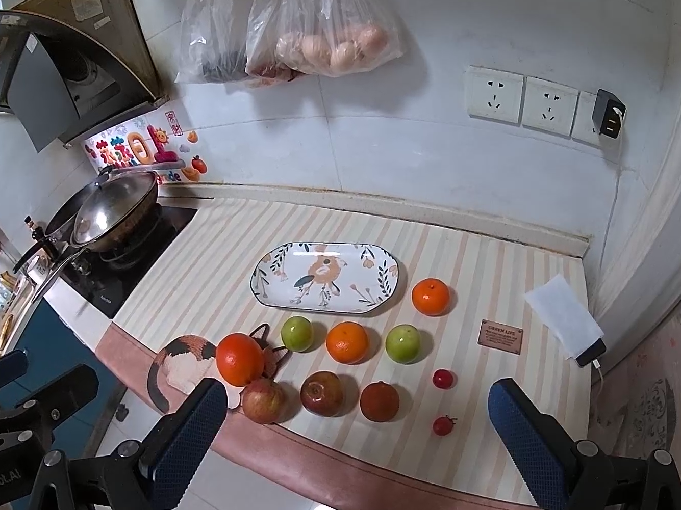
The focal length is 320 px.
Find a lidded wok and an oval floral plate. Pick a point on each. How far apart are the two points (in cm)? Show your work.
Lidded wok: at (104, 210), depth: about 60.6 cm
Oval floral plate: at (277, 296), depth: about 57.0 cm
Offset across the image: about 55.8 cm
Depth offset = 60.6 - 57.0 = 3.6 cm
Straight-line distance = sqrt(offset across the image^2 + depth offset^2) = sqrt(55.8^2 + 3.6^2) = 55.9 cm
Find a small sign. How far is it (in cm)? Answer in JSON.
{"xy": [502, 336], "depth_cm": 47.2}
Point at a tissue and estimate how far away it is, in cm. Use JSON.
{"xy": [566, 319], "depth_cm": 45.4}
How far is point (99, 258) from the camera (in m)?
0.754
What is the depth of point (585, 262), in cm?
53.2
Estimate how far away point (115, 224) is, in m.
0.593
